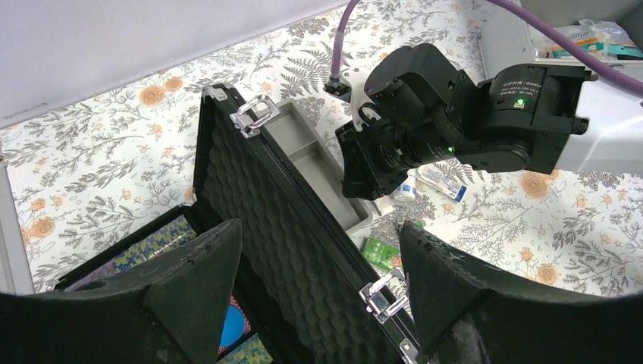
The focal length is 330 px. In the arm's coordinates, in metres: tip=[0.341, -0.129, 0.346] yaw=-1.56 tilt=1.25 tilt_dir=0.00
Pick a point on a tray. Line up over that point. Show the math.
Tray: pixel (296, 136)
Where the gripper would land: (312, 271)
Error right in the image ≈ -0.028 m
Error up in the image ≈ 0.235 m
Image right, in the arm's axes = (cos(yaw), sin(yaw)) = (cos(-1.56), sin(-1.56)) = (0.011, -1.000)
Image up, in the arm's axes = (-sin(yaw), cos(yaw)) = (1.000, 0.011)
Move = error right * image right + error up * image up = -0.028 * (0.011, -1.000) + 0.235 * (1.000, 0.011) = (0.235, 0.031) m
Target = tip + move = (0.341, -0.129) + (0.235, 0.031) = (0.576, -0.098) m
Distance to move = sqrt(0.235^2 + 0.031^2) = 0.237 m
Lined up to begin with (within 0.02 m)? 0.237 >= 0.02, so no
